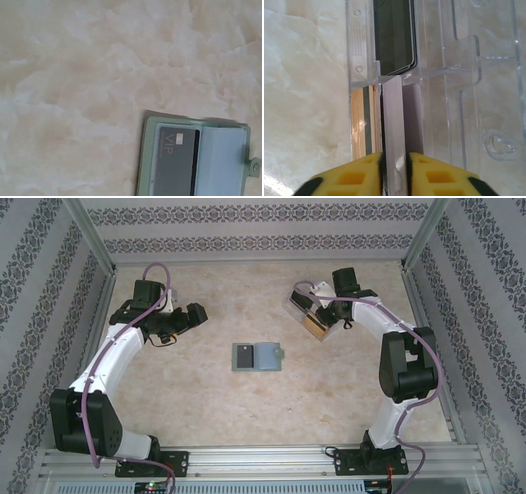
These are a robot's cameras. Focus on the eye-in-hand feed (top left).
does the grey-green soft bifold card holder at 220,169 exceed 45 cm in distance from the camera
no
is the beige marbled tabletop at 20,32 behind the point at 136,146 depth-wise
no
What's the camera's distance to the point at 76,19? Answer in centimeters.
25.2 cm, roughly.
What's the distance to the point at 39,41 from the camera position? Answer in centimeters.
It's roughly 23.8 cm from the lens.
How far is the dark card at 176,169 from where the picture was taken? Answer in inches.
It's 11.8 in away.
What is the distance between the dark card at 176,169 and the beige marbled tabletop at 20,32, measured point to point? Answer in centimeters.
The distance is about 19.1 cm.
